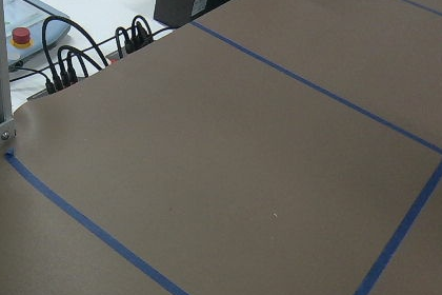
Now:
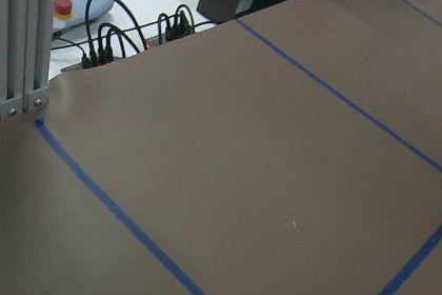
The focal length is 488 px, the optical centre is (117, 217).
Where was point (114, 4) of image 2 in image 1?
[70, 26]
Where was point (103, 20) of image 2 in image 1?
[62, 43]
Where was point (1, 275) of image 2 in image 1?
out of view
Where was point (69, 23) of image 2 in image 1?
[29, 51]
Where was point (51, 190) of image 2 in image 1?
[29, 221]
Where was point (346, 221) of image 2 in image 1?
[328, 205]
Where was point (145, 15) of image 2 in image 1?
[102, 32]
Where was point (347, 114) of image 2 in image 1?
[314, 98]
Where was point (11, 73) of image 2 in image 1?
out of view
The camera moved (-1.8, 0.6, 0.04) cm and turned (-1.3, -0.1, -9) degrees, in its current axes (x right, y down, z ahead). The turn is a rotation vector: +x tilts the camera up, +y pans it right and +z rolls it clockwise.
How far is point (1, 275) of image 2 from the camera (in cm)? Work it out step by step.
In image 1: out of view, so can't triangulate
Depth by eye ≈ 39.4 cm
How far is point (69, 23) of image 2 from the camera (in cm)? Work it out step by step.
In image 1: (29, 51)
Lens distortion: small
Without the rotation = (29, 51) rotated by (1.3, 0.1, 9) degrees = (57, 27)
Shift in x = 57 − 69 = -12 px
Pixels from centre = 57 − 117 = -60 px
Depth = (focal length × move right − pixels from centre × move ahead) ÷ shift = (488 × (-1.8) − (-60) × 0.04) ÷ (-12) = (-878.4 − (-2.4)) ÷ (-12) = -876 ÷ (-12) = 73.0 cm
